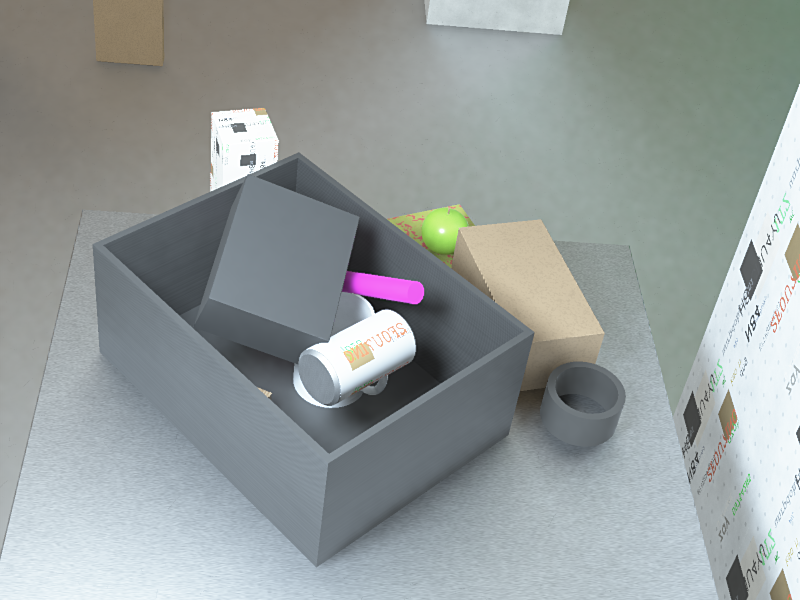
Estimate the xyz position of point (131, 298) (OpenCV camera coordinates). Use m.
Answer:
(-0.295, -0.002, 1.408)

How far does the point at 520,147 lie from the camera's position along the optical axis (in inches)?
129.10

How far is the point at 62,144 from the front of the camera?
3075mm

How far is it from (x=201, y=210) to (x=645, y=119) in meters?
2.159

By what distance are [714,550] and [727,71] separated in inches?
84.34

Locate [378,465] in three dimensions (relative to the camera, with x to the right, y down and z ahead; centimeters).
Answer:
(-2.2, 17.0, 131.3)

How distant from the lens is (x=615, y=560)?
1398mm

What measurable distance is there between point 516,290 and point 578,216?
155.8 centimetres

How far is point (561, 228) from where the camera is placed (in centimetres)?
305.3

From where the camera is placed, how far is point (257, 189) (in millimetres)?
1417

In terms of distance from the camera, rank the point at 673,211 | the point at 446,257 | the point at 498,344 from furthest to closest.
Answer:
the point at 673,211
the point at 446,257
the point at 498,344

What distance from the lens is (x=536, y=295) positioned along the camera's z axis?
1.573 metres

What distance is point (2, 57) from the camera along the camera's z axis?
331.5 centimetres

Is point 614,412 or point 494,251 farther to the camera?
point 494,251

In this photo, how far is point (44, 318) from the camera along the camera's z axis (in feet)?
8.664

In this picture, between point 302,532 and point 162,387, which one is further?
point 162,387

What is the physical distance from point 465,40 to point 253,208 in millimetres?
2347
